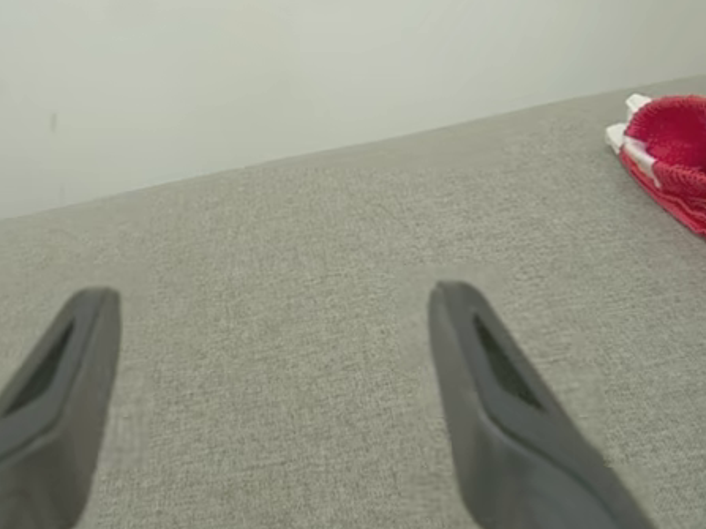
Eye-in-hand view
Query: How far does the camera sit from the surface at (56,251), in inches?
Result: 14.7 in
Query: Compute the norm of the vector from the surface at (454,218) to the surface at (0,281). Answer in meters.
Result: 0.213 m
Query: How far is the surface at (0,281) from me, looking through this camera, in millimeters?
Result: 355 mm
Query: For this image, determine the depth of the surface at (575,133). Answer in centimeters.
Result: 41.4 cm
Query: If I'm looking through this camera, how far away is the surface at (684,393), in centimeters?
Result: 23.8 cm
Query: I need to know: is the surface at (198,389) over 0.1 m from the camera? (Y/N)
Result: Y
